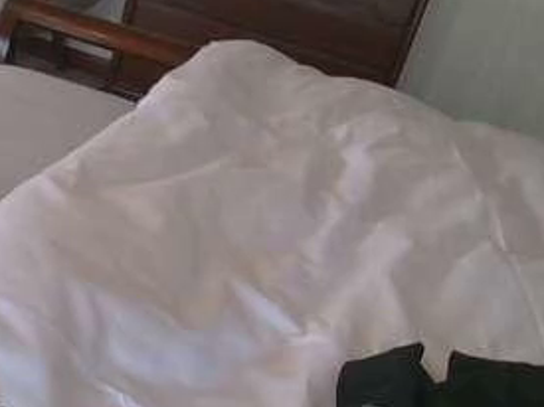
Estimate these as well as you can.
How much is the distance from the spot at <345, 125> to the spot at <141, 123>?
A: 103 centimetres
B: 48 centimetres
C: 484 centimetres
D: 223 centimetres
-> B: 48 centimetres
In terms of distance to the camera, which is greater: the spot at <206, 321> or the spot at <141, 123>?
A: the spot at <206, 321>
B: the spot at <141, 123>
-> B: the spot at <141, 123>
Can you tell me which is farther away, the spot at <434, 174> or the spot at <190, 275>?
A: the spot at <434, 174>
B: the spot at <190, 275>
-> A: the spot at <434, 174>
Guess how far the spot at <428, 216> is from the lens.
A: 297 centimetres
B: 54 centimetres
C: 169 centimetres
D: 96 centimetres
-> D: 96 centimetres
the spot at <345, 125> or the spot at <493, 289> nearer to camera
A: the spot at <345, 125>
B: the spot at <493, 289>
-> B: the spot at <493, 289>
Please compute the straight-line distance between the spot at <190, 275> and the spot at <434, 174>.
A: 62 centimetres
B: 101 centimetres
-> A: 62 centimetres
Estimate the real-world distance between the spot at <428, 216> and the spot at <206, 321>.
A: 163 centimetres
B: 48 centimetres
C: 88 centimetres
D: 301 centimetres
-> B: 48 centimetres
